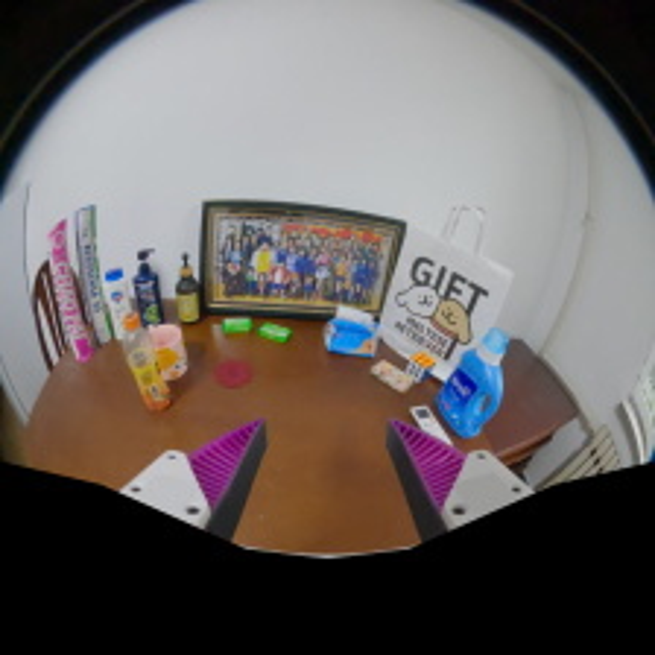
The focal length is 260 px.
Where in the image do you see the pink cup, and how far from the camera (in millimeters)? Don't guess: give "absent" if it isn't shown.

171,349, 464 millimetres

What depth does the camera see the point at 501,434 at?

508 millimetres

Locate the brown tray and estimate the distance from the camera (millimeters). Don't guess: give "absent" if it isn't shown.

absent

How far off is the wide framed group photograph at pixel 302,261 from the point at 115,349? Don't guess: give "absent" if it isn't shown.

625 millimetres

